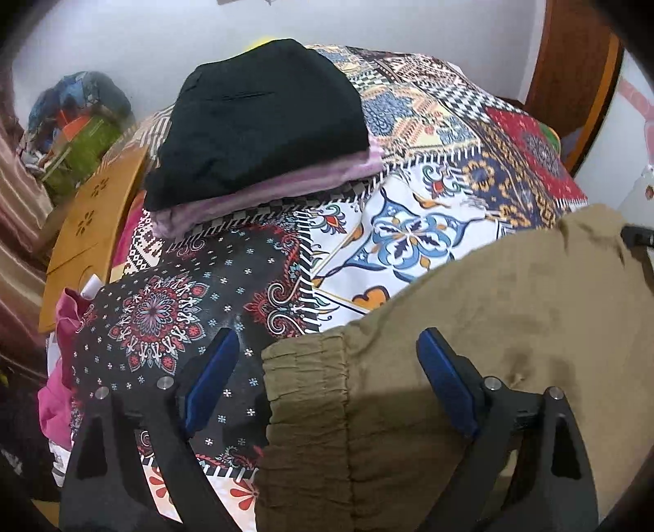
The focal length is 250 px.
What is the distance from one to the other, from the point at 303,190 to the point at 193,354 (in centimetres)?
19.2

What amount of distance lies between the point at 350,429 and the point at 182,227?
0.870 feet

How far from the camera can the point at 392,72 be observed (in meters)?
0.41

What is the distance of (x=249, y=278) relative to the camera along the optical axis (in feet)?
0.67

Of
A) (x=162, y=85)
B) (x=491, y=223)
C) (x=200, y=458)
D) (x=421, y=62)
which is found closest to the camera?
(x=200, y=458)

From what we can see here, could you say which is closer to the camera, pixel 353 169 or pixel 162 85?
pixel 353 169

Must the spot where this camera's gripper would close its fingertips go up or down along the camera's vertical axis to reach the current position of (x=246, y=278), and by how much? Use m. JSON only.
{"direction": "up", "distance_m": 0.023}

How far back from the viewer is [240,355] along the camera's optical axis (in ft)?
0.56

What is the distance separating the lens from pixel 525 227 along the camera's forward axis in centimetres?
19.4

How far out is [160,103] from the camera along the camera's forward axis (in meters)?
1.02

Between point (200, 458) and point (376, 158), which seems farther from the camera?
point (376, 158)

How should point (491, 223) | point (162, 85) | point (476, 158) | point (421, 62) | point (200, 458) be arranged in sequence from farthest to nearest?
point (162, 85) > point (421, 62) > point (476, 158) > point (491, 223) > point (200, 458)

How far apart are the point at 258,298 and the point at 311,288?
0.05 m

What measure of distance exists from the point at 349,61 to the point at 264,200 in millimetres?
515

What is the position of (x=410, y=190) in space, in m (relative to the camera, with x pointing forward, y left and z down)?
(0.245, -0.087, -0.077)

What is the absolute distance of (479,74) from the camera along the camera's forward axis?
1252 mm

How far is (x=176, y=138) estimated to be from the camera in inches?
7.54

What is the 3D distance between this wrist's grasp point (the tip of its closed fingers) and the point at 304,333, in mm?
67

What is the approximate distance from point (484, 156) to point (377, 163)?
137mm

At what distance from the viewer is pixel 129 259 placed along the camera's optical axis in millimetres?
267

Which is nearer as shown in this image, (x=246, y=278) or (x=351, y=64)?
(x=246, y=278)

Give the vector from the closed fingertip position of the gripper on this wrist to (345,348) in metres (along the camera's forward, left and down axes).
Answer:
(-0.005, -0.009, 0.009)

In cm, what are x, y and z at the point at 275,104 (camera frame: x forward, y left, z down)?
(22.1, 5.5, -16.7)

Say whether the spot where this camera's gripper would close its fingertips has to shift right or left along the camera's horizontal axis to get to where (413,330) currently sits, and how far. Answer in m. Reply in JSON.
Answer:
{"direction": "right", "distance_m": 0.046}

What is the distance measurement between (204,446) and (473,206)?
322 millimetres

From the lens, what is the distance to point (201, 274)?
0.658ft

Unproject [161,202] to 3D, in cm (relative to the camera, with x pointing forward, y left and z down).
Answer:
(21.4, 17.2, -6.4)
